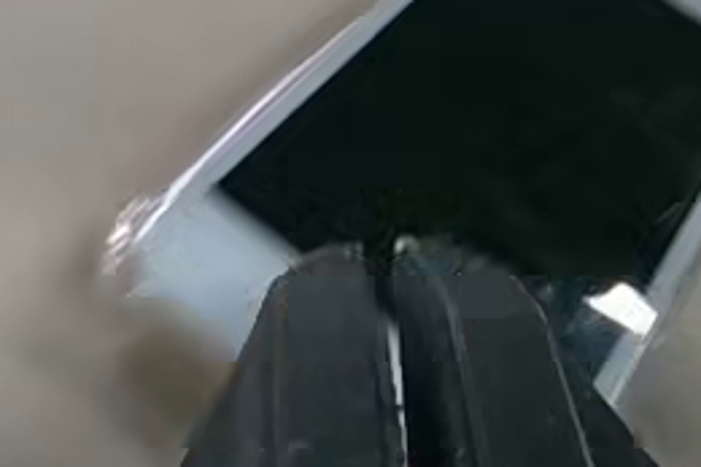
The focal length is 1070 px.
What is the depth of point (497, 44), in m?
0.161
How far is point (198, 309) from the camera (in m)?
0.119
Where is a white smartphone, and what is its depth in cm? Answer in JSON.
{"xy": [554, 98], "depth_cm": 15.6}
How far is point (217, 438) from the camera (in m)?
0.071
